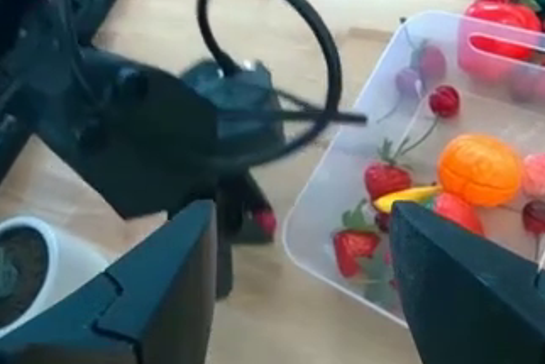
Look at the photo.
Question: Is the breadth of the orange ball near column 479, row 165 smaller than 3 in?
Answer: Yes.

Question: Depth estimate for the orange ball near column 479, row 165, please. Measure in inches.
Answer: 13.6 in.

